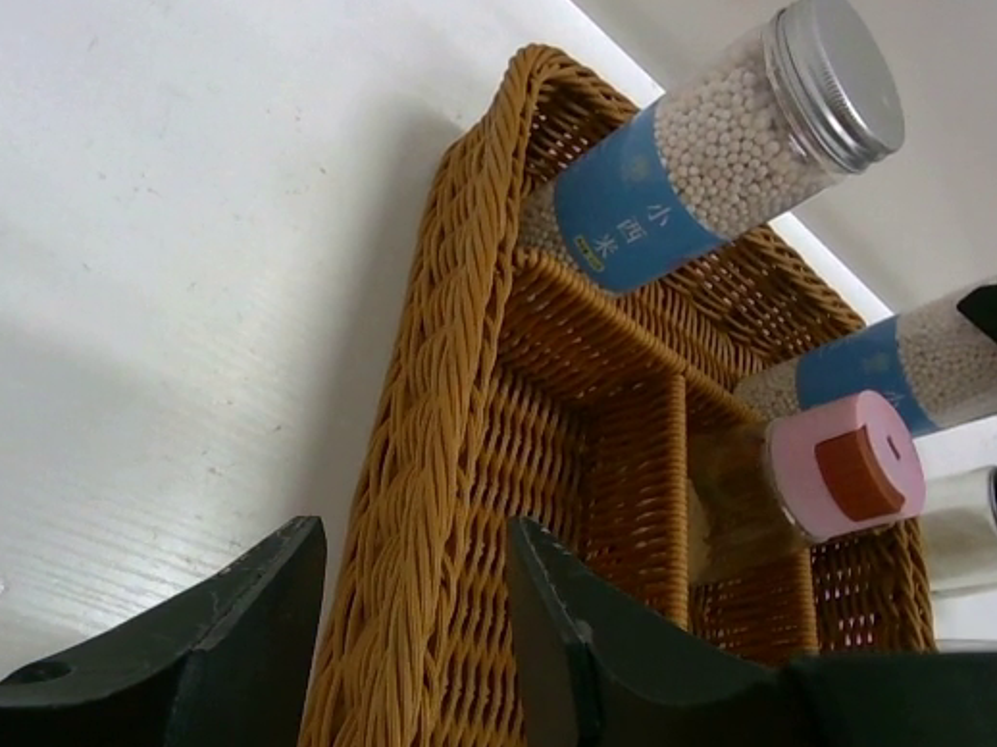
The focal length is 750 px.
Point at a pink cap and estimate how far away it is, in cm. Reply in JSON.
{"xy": [845, 463], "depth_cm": 25.2}
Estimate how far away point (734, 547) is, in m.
0.288
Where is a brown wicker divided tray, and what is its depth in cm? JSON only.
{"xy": [547, 399], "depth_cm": 32.4}
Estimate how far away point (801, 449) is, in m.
0.264
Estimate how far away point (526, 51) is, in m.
0.299
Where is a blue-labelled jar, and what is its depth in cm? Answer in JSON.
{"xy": [793, 112], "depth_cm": 22.9}
